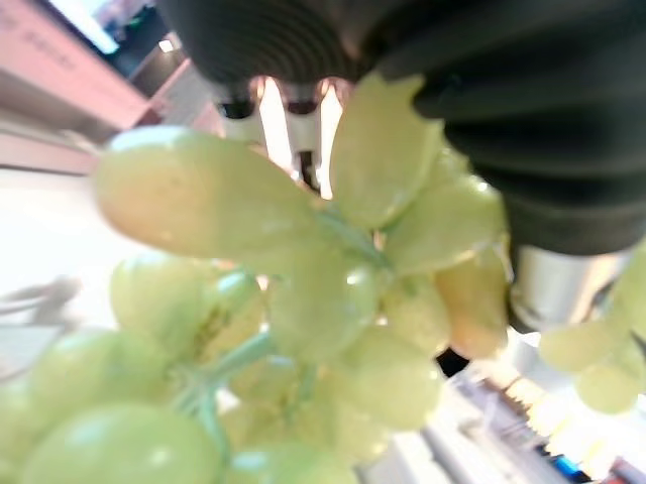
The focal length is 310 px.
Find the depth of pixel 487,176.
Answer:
approximately 6.3 cm
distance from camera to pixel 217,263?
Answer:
approximately 8.0 cm
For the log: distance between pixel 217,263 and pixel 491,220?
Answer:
approximately 6.7 cm
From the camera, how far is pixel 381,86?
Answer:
approximately 6.7 cm
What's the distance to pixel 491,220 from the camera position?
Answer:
approximately 7.4 cm
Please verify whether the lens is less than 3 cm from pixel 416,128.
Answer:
no
